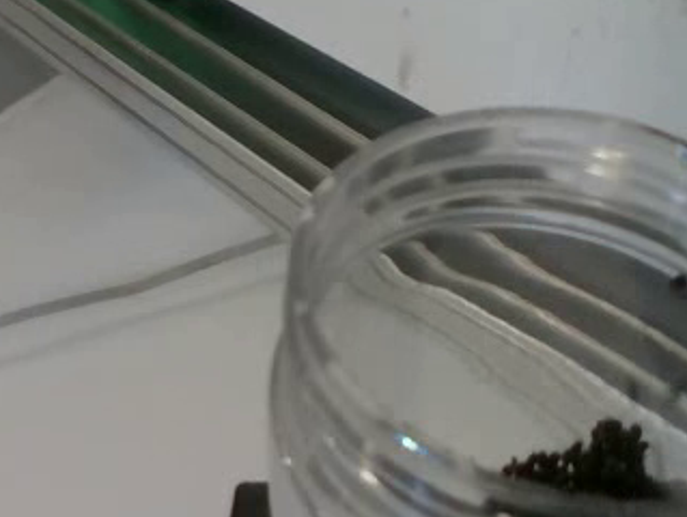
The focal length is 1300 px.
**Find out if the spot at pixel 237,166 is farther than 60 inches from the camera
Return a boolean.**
False

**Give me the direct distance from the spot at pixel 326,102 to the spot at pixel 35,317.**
8.9 inches.

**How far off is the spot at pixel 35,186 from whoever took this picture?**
35.0 inches.

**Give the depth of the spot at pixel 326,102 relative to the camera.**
30.3 inches.

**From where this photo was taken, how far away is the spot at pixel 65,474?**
28.1 inches.

